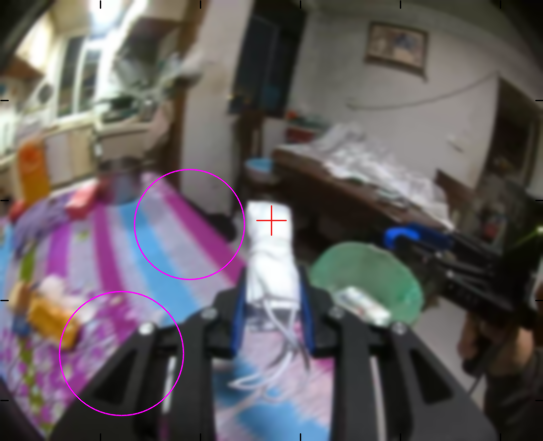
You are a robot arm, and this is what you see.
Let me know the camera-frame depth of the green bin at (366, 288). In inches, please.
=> 19.2 inches
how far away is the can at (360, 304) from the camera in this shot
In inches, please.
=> 17.5 inches
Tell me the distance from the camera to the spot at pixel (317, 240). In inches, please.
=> 55.5 inches
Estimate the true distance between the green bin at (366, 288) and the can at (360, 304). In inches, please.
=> 2.3 inches
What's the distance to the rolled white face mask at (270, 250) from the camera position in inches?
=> 4.2 inches
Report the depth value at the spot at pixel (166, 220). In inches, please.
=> 16.0 inches
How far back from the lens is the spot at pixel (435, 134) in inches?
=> 47.8 inches
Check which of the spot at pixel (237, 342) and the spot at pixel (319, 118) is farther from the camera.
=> The spot at pixel (319, 118)
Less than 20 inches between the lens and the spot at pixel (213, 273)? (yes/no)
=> Yes
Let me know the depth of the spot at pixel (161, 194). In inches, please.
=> 19.4 inches
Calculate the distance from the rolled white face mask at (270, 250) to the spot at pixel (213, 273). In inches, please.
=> 9.4 inches
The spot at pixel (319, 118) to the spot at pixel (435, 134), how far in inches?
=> 43.4 inches
